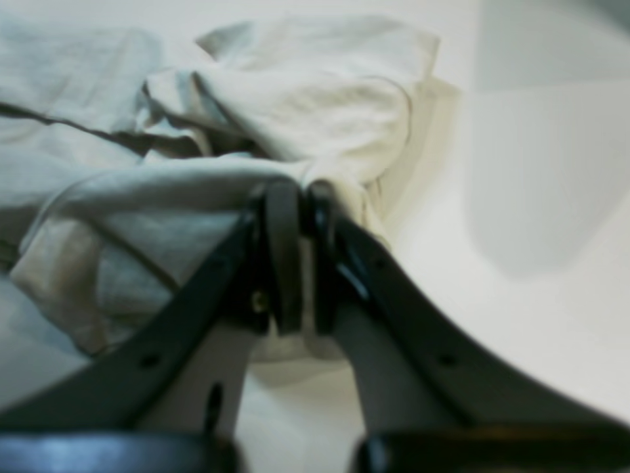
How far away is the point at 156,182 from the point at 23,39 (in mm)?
211

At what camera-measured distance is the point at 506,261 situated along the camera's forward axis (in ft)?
0.702

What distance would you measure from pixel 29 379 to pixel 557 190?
325 mm

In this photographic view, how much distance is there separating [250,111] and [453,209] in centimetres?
13.8

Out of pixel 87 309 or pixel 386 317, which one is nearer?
pixel 386 317

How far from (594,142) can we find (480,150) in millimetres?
83

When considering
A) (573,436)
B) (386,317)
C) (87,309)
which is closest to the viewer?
(573,436)

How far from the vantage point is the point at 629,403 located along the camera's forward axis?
0.597 ft

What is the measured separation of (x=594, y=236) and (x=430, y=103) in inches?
5.41

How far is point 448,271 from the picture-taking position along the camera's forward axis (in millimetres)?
210

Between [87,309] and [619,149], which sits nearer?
[87,309]

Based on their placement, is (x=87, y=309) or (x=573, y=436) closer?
(x=573, y=436)

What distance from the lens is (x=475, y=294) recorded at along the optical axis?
205 mm

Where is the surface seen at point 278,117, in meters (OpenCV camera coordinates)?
(-0.018, -0.057, 0.171)

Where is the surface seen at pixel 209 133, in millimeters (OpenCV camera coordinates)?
(-58, -56, 193)

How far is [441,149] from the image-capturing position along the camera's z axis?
251mm

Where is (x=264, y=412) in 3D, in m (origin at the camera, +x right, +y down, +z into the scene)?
(-0.025, 0.085, 0.173)

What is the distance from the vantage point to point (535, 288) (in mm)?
208

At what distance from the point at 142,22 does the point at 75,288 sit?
0.263 meters

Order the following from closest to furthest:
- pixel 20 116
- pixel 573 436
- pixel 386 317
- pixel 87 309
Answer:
pixel 573 436 → pixel 386 317 → pixel 87 309 → pixel 20 116

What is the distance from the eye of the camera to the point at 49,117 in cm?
21.6

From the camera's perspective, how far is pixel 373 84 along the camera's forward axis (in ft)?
0.589

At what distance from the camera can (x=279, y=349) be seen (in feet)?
0.595
